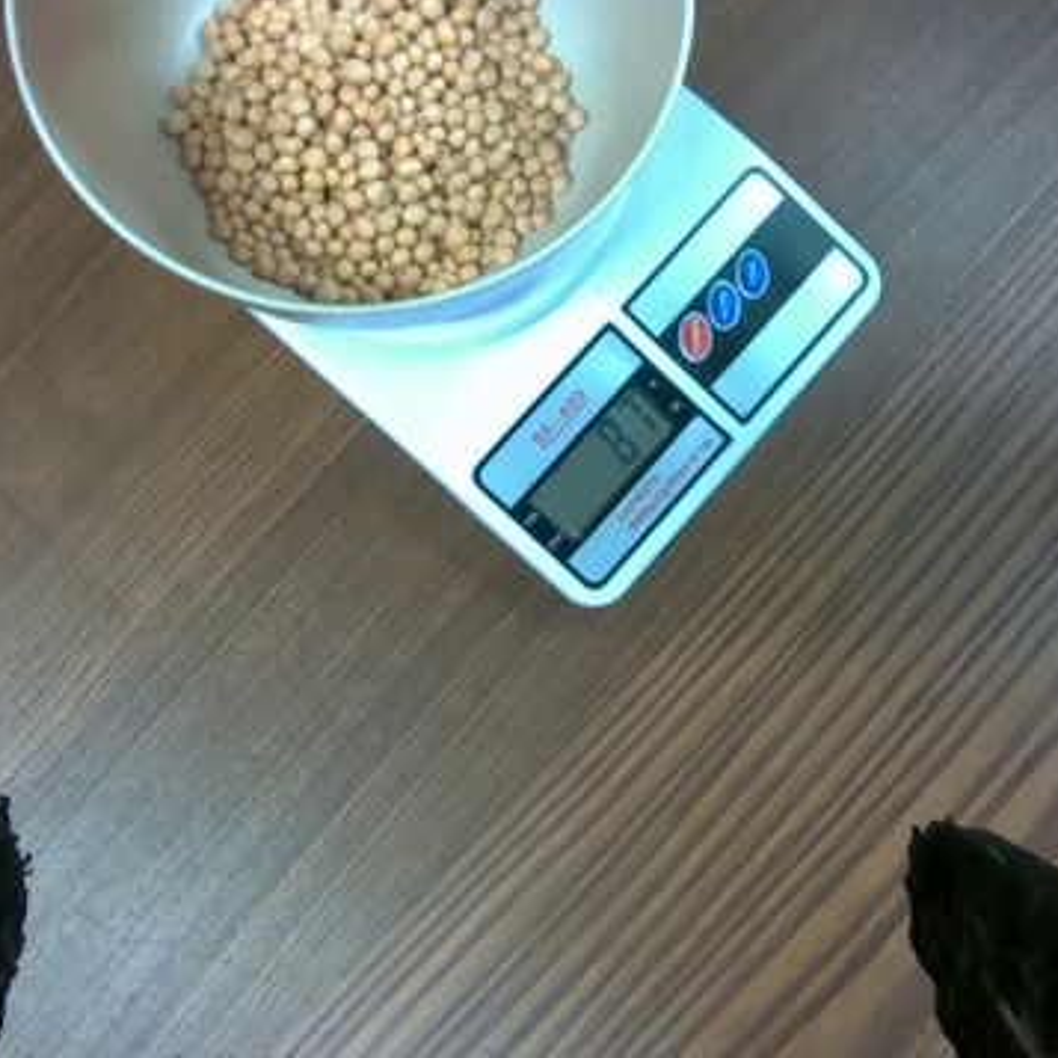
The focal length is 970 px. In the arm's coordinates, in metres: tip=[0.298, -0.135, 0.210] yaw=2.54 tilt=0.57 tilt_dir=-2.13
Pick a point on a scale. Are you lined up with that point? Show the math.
Scale: at (597, 395)
Going straight down, the gripper lands at: (503, 708)
Gap right in the picture ≈ 0.029 m
Gap up in the picture ≈ 0.100 m
Picture right, in the arm's axes = (cos(yaw), sin(yaw)) = (cos(2.54), sin(2.54)) = (-0.824, 0.566)
Picture up, in the arm's axes = (-sin(yaw), cos(yaw)) = (-0.566, -0.824)
Move = gap right × picture right + gap up × picture up = 0.029 × (-0.824, 0.566) + 0.100 × (-0.566, -0.824) = (-0.080, -0.066) m
Target = tip + move = (0.298, -0.135) + (-0.080, -0.066) = (0.218, -0.201) m
Distance to move = √((-0.080)² + (-0.066)²) = 0.104 m
Lined up (within 0.02 m)? 0.104 ≥ 0.02, so no
